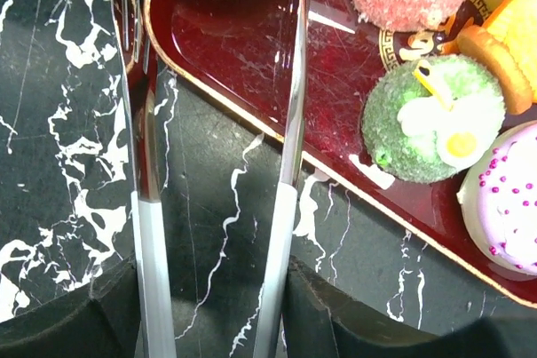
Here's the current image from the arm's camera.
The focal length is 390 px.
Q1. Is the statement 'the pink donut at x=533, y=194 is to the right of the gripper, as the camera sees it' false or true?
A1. true

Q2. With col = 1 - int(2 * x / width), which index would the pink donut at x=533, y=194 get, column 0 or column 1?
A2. column 0

